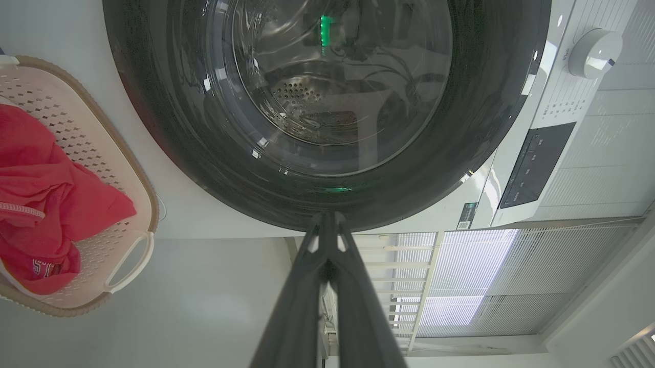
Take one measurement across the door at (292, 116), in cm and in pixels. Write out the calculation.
True span ≈ 48.6 cm
Endpoints: (139, 116), (516, 116)
Apparent span = 516 - 139 = 377 px
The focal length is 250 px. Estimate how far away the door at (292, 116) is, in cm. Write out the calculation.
Distance from the camera = focal length × true span / apparent span = 250 × 48.6 / 377 = 32.2 cm
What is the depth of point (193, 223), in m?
0.487
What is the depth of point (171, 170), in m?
0.411
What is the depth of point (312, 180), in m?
0.393
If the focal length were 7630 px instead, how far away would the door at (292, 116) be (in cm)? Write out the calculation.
Distance from the camera = focal length × true span / apparent span = 7630 × 48.6 / 377 = 983.6 cm
